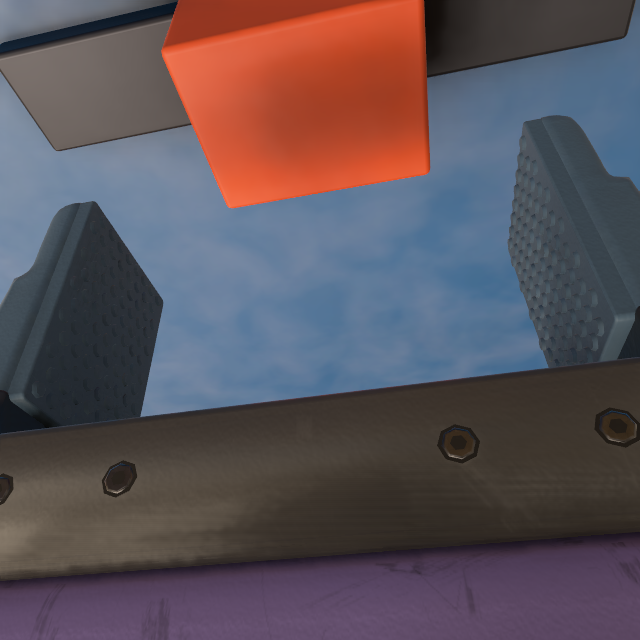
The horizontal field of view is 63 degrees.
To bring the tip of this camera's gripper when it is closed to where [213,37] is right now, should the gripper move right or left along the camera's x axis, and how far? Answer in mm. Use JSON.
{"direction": "left", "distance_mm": 26}

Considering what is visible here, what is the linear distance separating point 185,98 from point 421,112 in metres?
0.07

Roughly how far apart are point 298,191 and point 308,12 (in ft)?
0.18

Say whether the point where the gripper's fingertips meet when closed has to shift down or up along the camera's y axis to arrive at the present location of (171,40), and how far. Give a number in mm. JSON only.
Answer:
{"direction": "up", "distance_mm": 52}

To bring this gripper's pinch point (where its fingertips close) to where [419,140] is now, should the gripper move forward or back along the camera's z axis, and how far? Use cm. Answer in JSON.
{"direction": "forward", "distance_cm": 3.3}

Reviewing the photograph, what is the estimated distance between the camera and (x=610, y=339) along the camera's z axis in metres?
0.08

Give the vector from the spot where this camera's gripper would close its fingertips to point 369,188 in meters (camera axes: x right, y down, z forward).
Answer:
(0.025, -0.038, 0.117)

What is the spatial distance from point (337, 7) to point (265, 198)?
0.06m

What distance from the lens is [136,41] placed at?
0.18m

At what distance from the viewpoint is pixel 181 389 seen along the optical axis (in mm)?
387

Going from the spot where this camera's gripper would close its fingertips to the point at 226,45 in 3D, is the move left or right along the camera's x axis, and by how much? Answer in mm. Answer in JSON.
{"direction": "left", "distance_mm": 23}

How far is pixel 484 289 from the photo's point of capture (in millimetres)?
305

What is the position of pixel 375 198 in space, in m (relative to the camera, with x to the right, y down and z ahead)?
(0.027, -0.058, 0.251)

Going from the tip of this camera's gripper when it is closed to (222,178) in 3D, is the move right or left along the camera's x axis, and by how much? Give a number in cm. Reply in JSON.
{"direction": "left", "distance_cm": 3.0}

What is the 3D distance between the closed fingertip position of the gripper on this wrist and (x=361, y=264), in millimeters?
159

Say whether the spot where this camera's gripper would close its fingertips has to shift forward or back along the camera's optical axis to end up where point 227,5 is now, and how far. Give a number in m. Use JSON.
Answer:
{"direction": "forward", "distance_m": 0.019}

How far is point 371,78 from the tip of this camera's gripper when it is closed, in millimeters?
49

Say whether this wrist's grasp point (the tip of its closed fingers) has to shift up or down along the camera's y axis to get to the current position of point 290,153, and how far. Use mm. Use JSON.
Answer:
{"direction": "up", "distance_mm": 29}

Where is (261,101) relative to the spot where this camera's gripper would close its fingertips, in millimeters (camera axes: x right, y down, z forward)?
(-15, -39, 21)

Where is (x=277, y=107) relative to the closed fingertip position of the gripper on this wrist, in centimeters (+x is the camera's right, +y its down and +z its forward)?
(-1.1, -3.8, 2.3)
